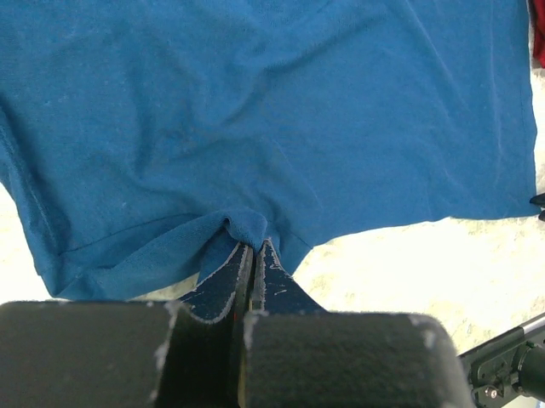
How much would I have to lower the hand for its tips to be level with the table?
about 107 millimetres
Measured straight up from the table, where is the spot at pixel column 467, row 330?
about 0 millimetres
